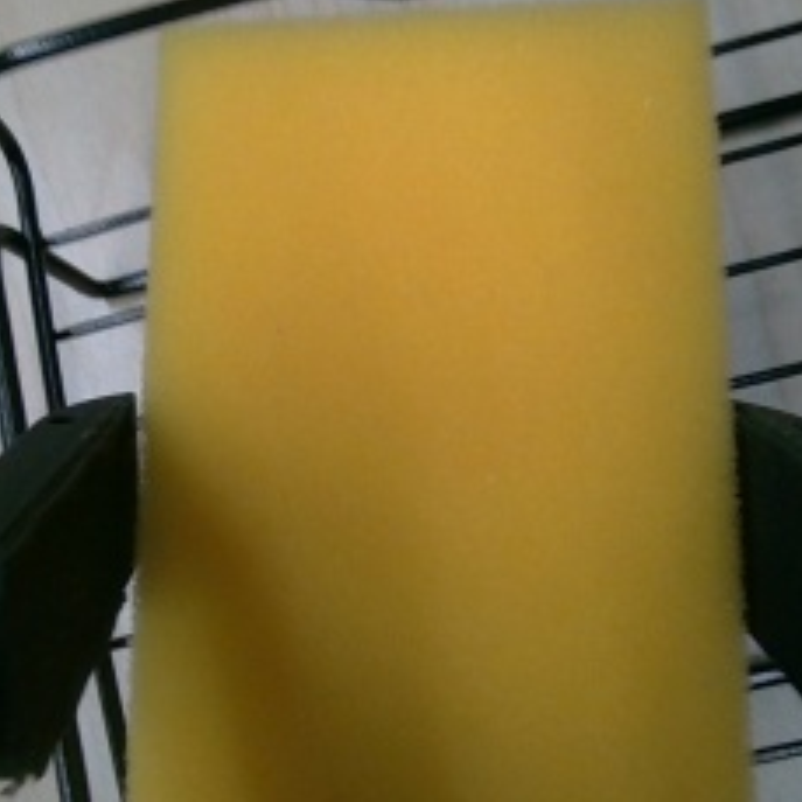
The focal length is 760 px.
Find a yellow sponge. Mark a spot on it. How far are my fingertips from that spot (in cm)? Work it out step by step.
Where the fingertips would meet: at (405, 425), depth ≈ 11.2 cm
Yellow sponge: at (443, 632), depth ≈ 7.2 cm
Ahead = object depth - fingertip depth = 7.2 - 11.2 = -4.0 cm
Right of the fingertips ≈ 0.0 cm
Down from the fingertips ≈ 1.7 cm
Distance = √(ahead² + right² + down²) = √((-4.0)² + 0.0² + 1.7²) = 4.3 cm
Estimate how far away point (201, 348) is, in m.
0.079
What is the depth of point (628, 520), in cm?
7.3
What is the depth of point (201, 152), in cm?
8.0
